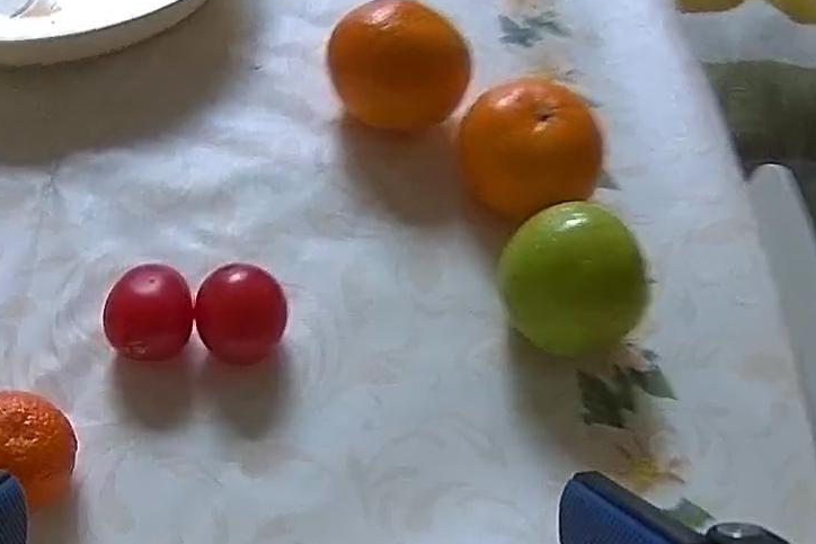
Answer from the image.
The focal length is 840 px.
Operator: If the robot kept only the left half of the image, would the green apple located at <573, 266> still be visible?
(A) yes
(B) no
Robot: (B)
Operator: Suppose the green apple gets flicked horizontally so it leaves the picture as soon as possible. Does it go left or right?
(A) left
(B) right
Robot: (B)
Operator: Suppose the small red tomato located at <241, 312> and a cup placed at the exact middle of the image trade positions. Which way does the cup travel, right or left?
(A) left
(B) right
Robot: (A)
